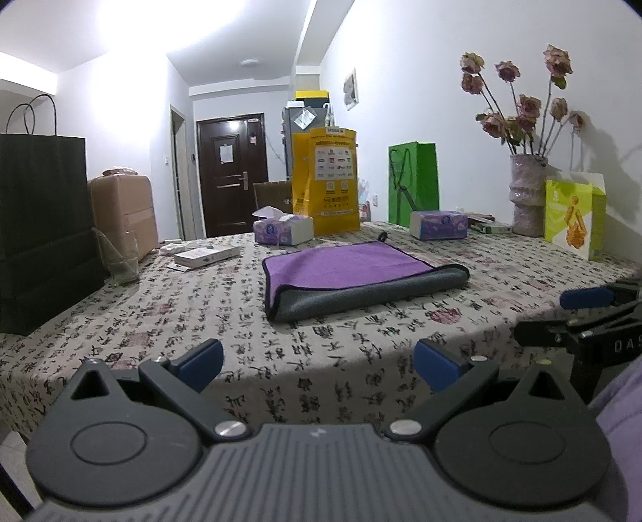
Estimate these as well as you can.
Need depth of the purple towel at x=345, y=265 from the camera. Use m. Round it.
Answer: About 0.54 meters.
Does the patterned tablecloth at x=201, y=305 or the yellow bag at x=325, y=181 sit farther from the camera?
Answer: the yellow bag
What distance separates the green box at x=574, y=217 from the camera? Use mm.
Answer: It's roughly 514 millimeters from the lens.
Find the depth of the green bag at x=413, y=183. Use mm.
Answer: Its depth is about 852 millimeters.
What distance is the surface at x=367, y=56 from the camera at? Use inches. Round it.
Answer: Close to 75 inches.
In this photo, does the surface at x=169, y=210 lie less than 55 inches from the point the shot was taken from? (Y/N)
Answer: N
